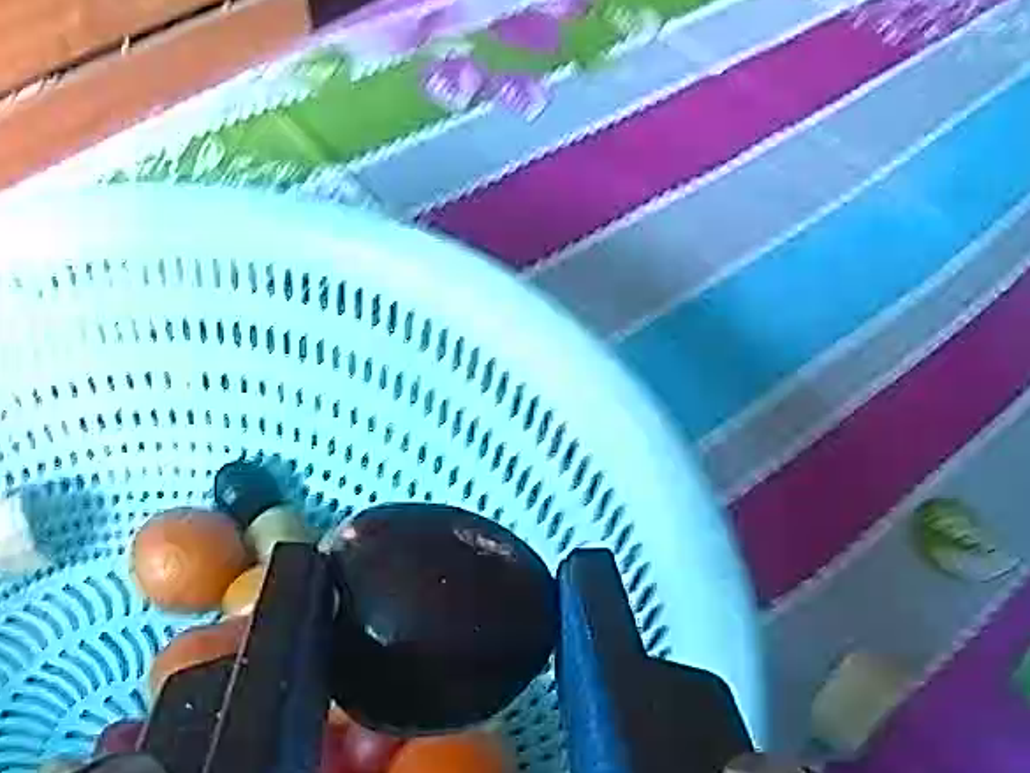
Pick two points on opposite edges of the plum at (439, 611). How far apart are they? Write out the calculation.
True span ≈ 2.6 cm
Edge pixels: (437, 505), (443, 733)
Span in pixels = √((443 - 437)² + (733 - 505)²) = 228 px
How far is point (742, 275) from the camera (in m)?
0.473
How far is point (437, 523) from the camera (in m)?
0.118
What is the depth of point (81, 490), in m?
0.381
